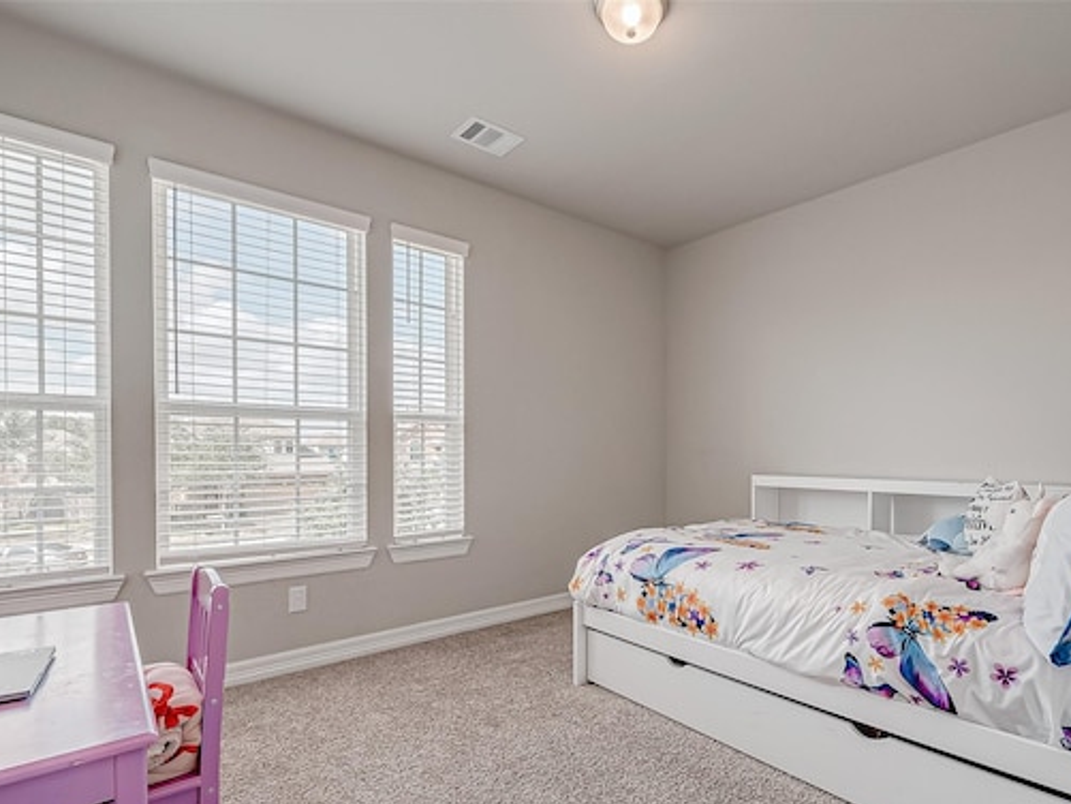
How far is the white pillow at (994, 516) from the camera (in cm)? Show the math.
Opposite edges: (1025, 487), (967, 548)
Physical size ≈ 34.8 cm
Apparent size = √((1025 − 967)² + (548 − 487)²) = 84 px
Focal length ≈ 600 px
Distance from the camera = focal length × physical size / apparent size = 600 × 34.8 / 84 = 248.6 cm
